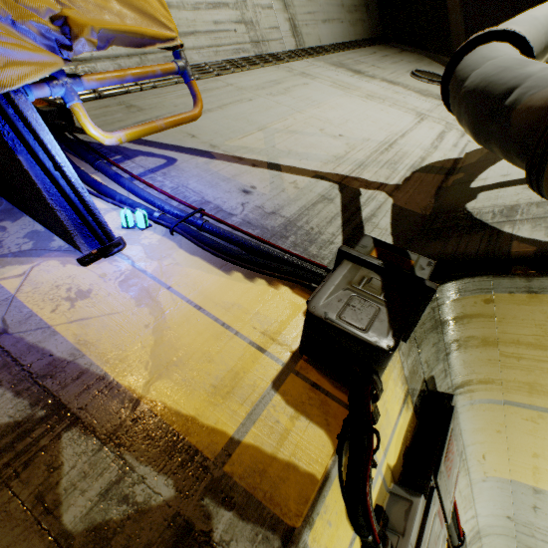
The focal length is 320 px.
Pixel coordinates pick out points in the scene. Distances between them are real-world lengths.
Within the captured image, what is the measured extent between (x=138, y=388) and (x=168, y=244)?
1.01m

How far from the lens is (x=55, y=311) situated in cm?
167

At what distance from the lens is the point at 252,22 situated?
5.98 meters

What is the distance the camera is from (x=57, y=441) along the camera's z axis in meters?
1.25

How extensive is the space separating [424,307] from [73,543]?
5.68 feet

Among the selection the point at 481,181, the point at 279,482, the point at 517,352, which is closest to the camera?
the point at 279,482

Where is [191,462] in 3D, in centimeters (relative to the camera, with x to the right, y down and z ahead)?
(-33, 75, 126)

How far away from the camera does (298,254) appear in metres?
2.13

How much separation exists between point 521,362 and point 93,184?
10.9ft

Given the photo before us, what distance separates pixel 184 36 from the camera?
4.89m

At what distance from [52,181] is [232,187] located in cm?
133

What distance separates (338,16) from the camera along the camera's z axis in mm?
8366

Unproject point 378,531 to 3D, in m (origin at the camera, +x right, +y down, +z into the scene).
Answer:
(0.50, 1.23, 1.47)

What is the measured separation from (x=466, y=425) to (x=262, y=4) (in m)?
7.55

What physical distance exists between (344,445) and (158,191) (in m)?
2.11

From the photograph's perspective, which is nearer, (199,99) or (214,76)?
(199,99)

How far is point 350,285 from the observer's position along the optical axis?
1.60 m

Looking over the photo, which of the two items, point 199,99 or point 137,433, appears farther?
point 199,99

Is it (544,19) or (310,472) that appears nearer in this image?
(310,472)

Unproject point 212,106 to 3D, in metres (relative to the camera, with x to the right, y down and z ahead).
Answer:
(-0.76, -2.10, 4.08)

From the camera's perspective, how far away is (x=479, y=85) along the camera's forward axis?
2.04 m

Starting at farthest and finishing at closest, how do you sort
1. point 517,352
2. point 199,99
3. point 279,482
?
point 199,99
point 517,352
point 279,482

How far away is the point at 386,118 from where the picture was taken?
476 centimetres
